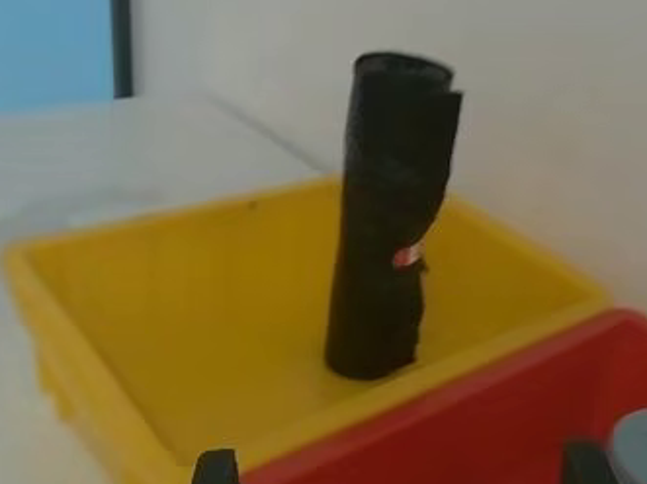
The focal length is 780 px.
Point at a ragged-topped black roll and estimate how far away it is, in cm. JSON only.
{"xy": [405, 104], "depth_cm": 32.1}
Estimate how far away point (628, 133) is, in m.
0.414
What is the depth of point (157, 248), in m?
0.399
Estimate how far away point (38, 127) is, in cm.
64.9
